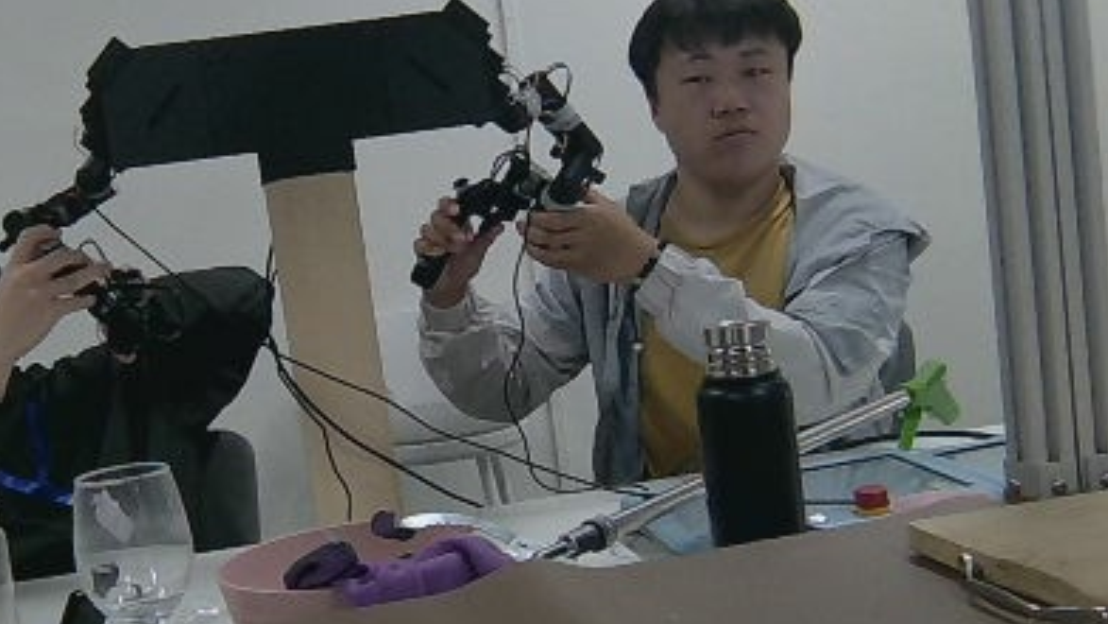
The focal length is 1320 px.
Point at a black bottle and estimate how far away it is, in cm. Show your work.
Location: (749, 472)
Edges: (700, 436), (795, 426)
Size in pixels = √((795 - 700)² + (436 - 426)²) = 96 px
True size ≈ 6.8 cm
Depth = focal length · true size / size in pixels = 1320 · 6.8 / 96 = 93.5 cm
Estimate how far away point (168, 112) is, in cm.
134.7
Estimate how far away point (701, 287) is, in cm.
144.2
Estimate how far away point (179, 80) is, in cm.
134.4
